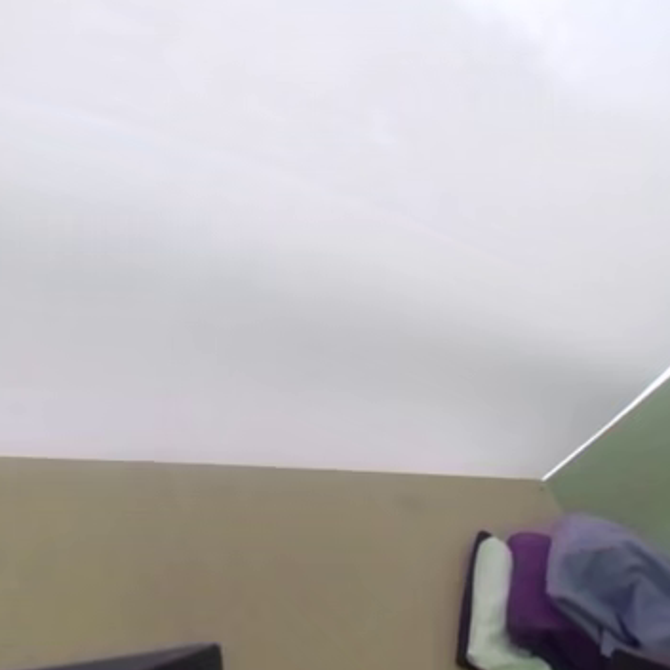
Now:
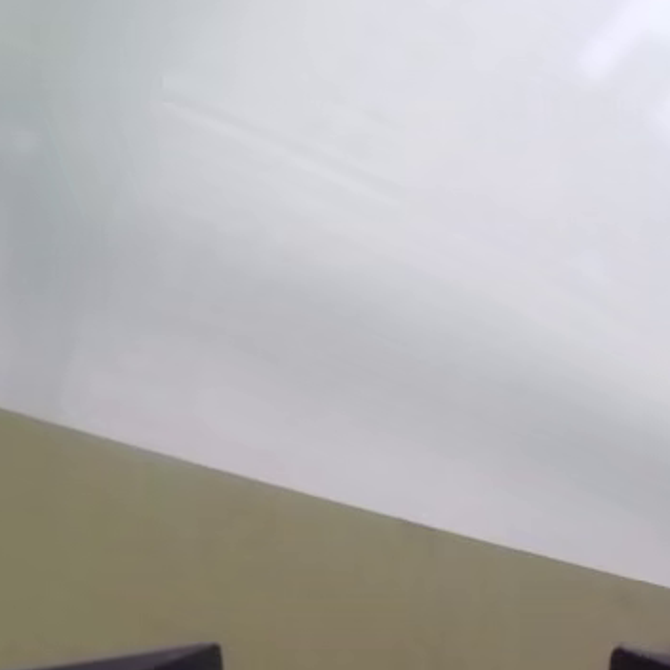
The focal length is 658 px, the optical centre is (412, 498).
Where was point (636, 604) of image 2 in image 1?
[422, 502]
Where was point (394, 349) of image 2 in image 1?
[88, 284]
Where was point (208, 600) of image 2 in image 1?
out of view
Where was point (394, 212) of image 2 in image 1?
[55, 139]
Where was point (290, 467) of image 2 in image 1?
[16, 427]
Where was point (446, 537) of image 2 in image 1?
[176, 475]
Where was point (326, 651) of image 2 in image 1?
[54, 634]
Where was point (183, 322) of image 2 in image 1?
out of view
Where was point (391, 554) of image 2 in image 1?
[114, 508]
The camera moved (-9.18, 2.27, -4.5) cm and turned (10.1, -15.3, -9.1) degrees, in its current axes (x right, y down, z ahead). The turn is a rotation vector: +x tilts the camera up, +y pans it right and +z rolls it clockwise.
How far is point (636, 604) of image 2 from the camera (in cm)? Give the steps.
In image 1: (422, 502)
Lens distortion: too large to triangulate
Depth by eye ~ 76.8 cm
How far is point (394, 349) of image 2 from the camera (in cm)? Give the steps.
In image 1: (88, 284)
Lens distortion: too large to triangulate
Depth by eye ~ 61.6 cm
